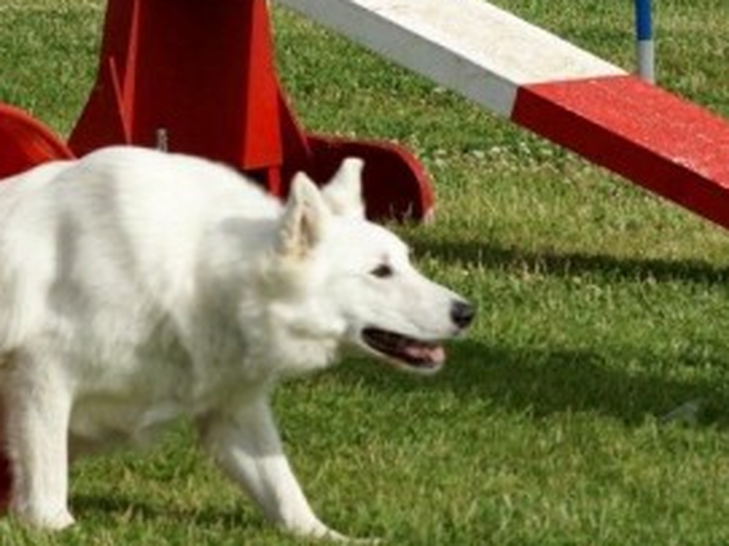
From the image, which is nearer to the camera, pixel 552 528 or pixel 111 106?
pixel 552 528

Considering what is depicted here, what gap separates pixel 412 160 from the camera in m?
11.2

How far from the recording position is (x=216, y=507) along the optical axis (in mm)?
7699

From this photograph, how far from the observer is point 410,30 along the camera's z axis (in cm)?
974

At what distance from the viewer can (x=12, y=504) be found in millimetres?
7366

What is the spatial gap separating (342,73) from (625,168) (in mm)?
5078

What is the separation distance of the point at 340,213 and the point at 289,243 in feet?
0.78

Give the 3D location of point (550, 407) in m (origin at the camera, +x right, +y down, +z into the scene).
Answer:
(0.48, 0.35, 8.62)

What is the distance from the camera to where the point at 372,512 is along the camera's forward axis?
7549mm

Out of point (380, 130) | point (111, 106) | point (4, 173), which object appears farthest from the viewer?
point (380, 130)

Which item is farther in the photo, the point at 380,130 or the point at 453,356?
the point at 380,130

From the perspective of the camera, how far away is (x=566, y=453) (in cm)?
814

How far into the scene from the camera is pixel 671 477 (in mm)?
7847

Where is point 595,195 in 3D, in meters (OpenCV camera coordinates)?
(0.83, -0.28, 11.89)

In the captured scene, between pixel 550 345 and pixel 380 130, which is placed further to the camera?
pixel 380 130

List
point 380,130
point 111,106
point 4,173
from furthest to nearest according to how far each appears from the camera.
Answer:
point 380,130 → point 111,106 → point 4,173

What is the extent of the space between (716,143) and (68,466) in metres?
2.94

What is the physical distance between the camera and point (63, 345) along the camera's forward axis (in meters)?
7.19

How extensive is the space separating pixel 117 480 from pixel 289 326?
1014mm

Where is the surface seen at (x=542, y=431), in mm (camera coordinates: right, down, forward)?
(448, 401, 8352)

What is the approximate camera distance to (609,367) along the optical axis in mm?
9102

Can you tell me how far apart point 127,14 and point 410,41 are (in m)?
1.23

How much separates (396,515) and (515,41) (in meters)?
3.10
